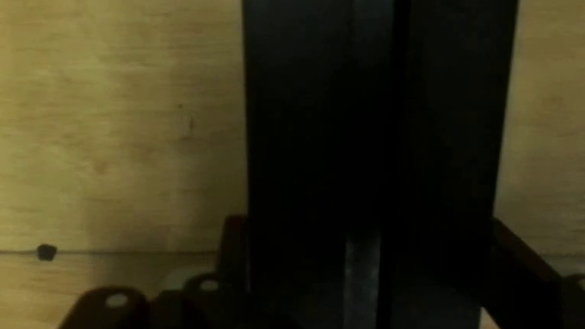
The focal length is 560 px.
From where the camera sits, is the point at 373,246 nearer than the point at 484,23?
No

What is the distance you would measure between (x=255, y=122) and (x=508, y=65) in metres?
0.057

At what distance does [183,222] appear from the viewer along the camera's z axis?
162mm

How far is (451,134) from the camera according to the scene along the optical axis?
130mm

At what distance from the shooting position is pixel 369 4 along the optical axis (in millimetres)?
128

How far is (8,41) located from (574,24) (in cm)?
14.9

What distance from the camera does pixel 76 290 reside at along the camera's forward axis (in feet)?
0.546

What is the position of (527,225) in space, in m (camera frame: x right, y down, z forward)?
(0.068, 0.018, 0.169)

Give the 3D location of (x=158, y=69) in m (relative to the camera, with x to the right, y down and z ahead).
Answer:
(-0.036, -0.026, 0.149)

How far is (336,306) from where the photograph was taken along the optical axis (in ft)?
0.461

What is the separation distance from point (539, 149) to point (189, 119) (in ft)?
0.322

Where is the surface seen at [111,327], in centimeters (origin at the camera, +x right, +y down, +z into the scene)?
(-3.3, 3.0, 10.2)

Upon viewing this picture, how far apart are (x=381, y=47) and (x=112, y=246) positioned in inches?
3.74

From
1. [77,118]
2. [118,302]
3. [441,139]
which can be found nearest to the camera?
[118,302]

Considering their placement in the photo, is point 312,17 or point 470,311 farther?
point 470,311

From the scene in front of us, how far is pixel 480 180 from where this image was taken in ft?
0.439

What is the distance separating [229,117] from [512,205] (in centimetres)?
8.5

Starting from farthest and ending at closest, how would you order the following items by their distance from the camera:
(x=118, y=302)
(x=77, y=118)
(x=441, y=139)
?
(x=77, y=118), (x=441, y=139), (x=118, y=302)

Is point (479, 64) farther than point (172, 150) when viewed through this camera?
No

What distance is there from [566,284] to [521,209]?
43 mm

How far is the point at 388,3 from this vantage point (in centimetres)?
12.8

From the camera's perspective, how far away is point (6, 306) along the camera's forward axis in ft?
0.546

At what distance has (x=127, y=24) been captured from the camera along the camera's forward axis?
0.146m
